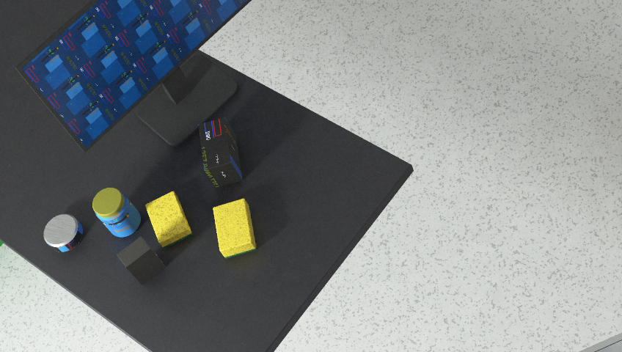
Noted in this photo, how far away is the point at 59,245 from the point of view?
2.60 metres

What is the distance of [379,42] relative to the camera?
3.82 metres

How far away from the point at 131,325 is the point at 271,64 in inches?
62.73

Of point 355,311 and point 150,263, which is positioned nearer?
point 150,263

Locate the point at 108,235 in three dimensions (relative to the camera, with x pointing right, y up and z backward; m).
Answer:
(-0.462, -0.136, -2.619)

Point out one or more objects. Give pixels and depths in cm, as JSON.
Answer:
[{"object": "monitor", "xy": [130, 65], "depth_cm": 254.8}, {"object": "can", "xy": [63, 232], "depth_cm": 261.1}]

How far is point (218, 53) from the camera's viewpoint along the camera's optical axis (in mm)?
3981

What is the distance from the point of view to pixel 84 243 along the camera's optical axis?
2625 mm

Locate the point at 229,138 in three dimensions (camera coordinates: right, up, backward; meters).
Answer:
(-0.182, 0.083, -2.588)

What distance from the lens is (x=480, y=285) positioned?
329.8 centimetres

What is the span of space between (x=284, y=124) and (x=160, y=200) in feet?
1.09

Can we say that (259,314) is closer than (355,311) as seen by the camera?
Yes

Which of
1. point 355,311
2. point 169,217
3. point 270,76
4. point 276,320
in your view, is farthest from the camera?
point 270,76

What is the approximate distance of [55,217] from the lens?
2.64 meters

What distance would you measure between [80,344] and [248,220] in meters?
1.26

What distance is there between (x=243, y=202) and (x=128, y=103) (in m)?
0.36

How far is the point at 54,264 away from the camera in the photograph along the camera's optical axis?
261.7 centimetres

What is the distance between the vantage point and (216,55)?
156.63 inches
